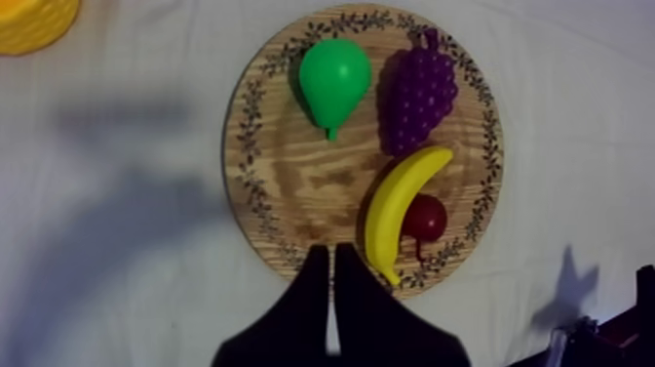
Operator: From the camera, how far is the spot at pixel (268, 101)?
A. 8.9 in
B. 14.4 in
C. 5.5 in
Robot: B. 14.4 in
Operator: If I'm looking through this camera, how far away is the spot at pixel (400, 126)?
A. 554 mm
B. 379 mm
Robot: B. 379 mm
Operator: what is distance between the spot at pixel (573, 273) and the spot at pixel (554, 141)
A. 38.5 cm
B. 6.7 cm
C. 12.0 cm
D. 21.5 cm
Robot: D. 21.5 cm
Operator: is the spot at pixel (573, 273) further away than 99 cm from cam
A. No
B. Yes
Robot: A. No
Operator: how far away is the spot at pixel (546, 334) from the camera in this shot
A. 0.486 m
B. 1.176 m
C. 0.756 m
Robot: A. 0.486 m
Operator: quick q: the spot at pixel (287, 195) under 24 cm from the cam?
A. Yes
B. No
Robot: B. No
